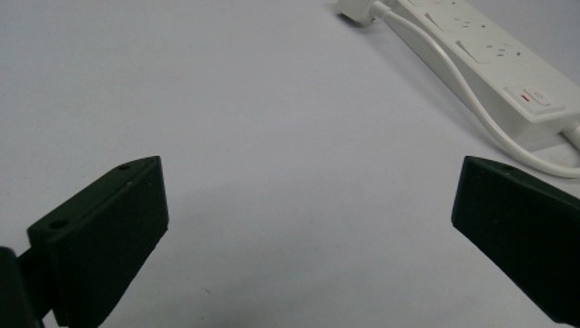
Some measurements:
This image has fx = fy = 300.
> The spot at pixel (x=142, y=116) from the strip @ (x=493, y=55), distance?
About 27.1cm
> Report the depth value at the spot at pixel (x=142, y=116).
About 17.2cm
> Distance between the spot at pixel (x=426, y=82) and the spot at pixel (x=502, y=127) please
About 6.8cm
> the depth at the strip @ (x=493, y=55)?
About 24.4cm
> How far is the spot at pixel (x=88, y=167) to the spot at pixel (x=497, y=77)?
About 27.7cm
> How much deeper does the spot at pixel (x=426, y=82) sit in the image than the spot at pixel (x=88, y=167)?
About 10.2cm
